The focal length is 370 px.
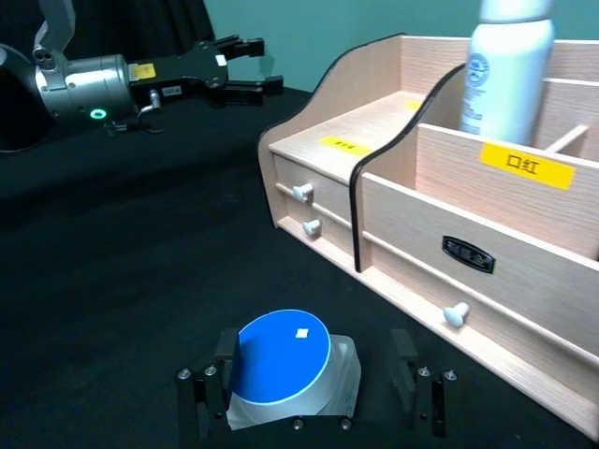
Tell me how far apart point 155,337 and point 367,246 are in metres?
0.170

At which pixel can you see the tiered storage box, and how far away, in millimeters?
[440, 187], 262 millimeters

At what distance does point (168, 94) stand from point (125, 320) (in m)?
0.220

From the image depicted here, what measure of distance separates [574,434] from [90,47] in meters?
1.029

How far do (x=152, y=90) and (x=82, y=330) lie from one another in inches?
8.96

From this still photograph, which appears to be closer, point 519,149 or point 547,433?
point 547,433

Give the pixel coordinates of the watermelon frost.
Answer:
(282,359)

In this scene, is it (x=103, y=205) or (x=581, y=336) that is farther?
(x=103, y=205)

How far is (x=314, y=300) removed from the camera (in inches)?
10.86

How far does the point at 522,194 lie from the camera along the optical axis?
0.707 feet

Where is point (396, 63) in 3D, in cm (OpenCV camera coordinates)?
(10.1, -16.5, 37.3)

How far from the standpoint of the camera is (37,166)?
0.599 meters

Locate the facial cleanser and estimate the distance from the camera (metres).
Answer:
[505,70], 0.206 metres

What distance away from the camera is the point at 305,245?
1.085 ft

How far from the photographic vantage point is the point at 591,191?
18.6 centimetres

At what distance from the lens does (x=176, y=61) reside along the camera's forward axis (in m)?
0.373

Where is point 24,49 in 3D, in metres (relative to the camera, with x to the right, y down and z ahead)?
(-0.560, -0.362, 0.752)

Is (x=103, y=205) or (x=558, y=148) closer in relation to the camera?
(x=558, y=148)

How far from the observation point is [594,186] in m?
0.184

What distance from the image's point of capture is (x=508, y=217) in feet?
0.753
